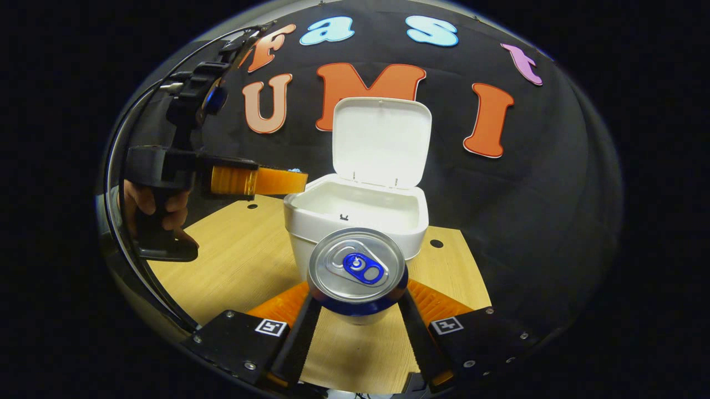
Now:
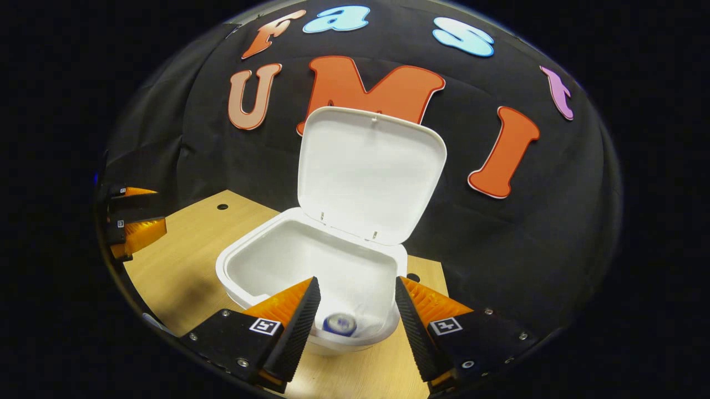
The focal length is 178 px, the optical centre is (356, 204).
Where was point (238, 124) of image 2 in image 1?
[259, 129]
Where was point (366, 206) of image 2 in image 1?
[386, 161]
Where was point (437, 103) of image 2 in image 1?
[424, 90]
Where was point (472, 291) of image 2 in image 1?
[495, 255]
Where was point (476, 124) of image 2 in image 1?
[458, 100]
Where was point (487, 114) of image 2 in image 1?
[465, 92]
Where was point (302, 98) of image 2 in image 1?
[315, 100]
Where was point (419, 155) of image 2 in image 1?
[416, 121]
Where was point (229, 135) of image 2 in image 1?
[250, 141]
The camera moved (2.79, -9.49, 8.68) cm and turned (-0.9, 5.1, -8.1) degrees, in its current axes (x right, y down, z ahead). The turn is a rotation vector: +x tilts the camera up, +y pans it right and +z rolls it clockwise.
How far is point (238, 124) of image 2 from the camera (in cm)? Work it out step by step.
In image 1: (259, 129)
Lens distortion: too large to triangulate
Estimated depth ≈ 50.5 cm
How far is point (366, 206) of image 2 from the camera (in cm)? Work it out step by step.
In image 1: (386, 161)
Lens distortion: too large to triangulate
Estimated depth ≈ 24.1 cm
